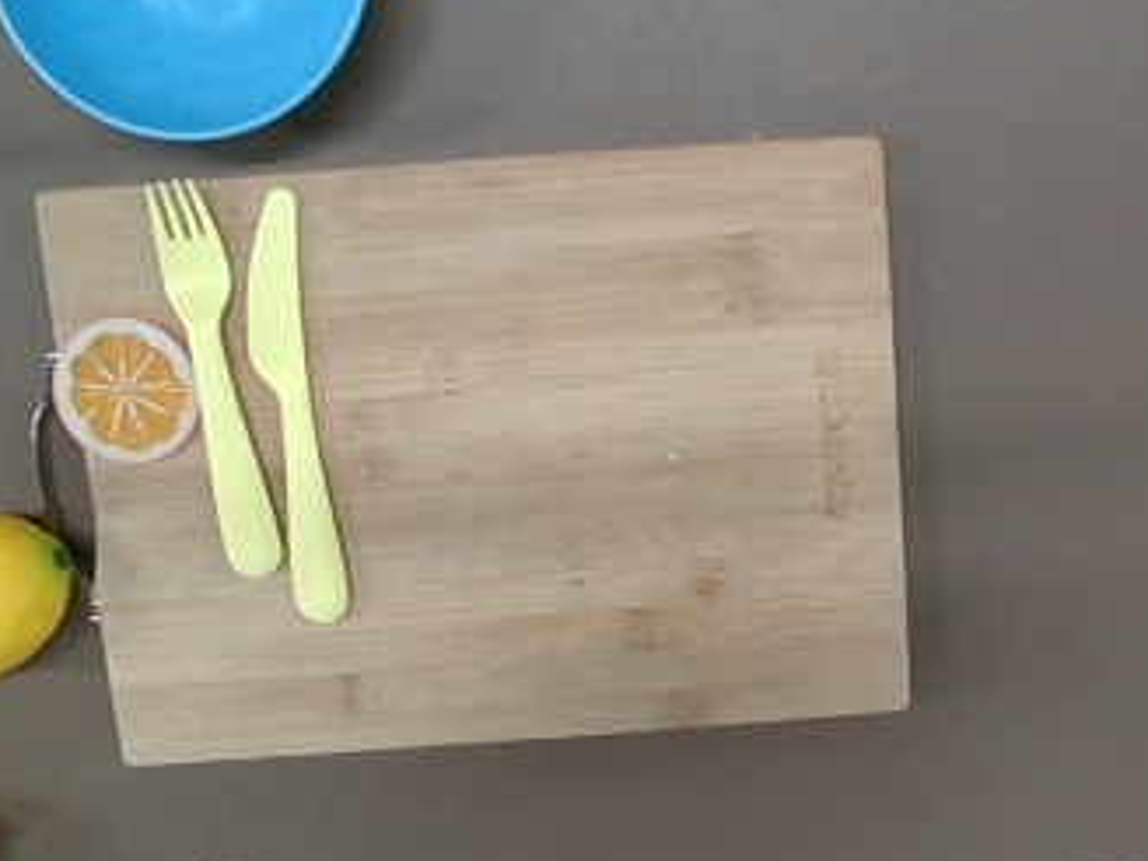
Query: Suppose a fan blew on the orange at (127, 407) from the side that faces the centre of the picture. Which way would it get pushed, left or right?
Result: left
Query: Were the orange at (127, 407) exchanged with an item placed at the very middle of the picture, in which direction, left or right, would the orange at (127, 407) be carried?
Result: right
